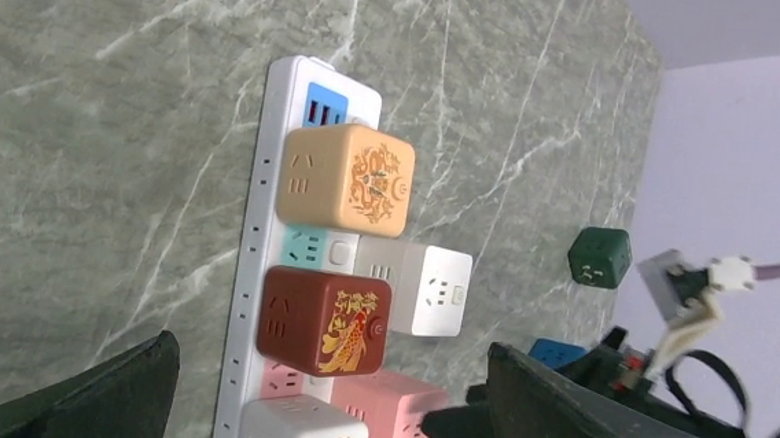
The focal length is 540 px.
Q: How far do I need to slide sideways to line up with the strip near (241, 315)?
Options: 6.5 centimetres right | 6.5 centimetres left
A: 6.5 centimetres left
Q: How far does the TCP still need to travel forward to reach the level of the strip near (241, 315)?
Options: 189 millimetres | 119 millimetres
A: 119 millimetres
